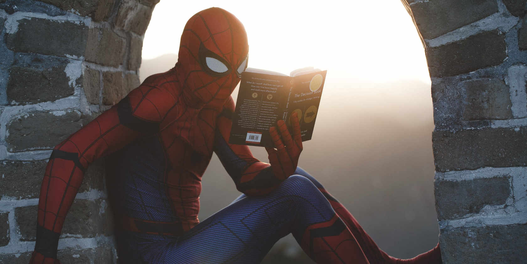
Query: Guess how far the open paperback book at (275, 104) is from the lens. Answer in a sentence.
Result: The open paperback book at (275, 104) is at a depth of 3.9 feet.
Query: Which of point (101, 168) and point (70, 156) is at the front, depth-wise? Answer in a sentence.
Result: Of point (101, 168) and point (70, 156), nearest the camera position is point (70, 156).
Query: Camera-to-spider-man mask at (211, 57) range? Answer in a sentence.
Result: Measured from the camera, the spider-man mask at (211, 57) is 4.0 feet away.
Query: Need depth of point (93, 183) from the camera. Tell me briefly.
Result: Measured from the camera, point (93, 183) is 4.1 feet away.
Query: Give me the direct distance from the open paperback book at (275, 104) to the spider-man mask at (211, 57). Answer in a sentence.
Result: The straight-line distance between the open paperback book at (275, 104) and the spider-man mask at (211, 57) is 0.6 feet.
Query: What is the true 3D distance from point (466, 190) to point (93, 183)? Tell me briefly.
Result: The Euclidean distance from point (466, 190) to point (93, 183) measures 2.9 feet.
Query: distance camera point (466, 190)
Tell me briefly.
Result: In camera coordinates, point (466, 190) has a depth of 3.9 feet.
